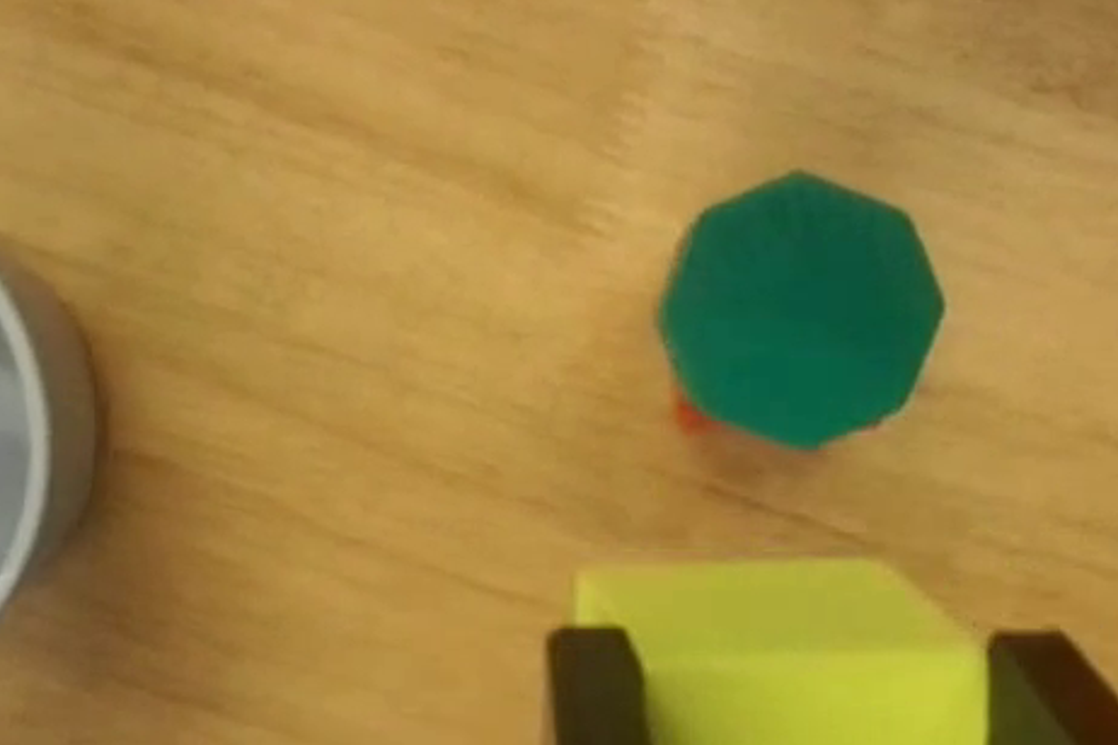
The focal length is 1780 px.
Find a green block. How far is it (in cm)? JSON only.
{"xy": [807, 293], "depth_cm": 25.0}
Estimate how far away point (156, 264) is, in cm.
31.9
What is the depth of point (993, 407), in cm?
31.7
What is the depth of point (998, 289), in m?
0.31
